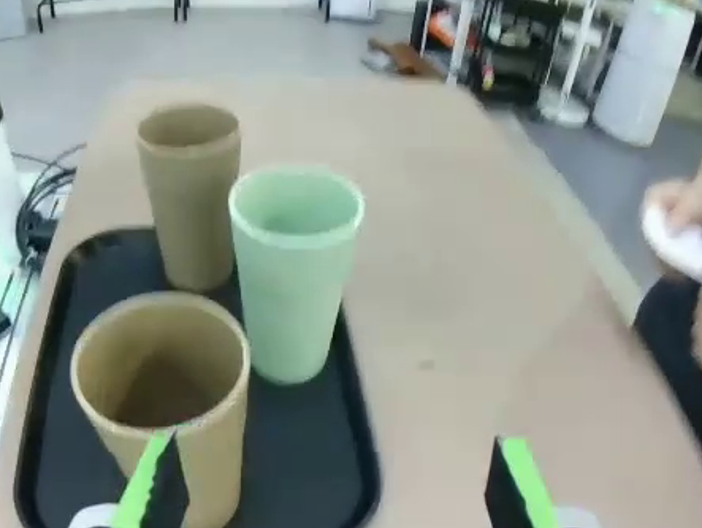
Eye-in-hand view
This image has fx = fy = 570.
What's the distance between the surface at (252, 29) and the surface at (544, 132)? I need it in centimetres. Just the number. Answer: 202
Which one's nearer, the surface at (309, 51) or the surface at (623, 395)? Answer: surface at (623, 395)
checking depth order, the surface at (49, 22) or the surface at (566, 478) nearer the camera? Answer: surface at (566, 478)
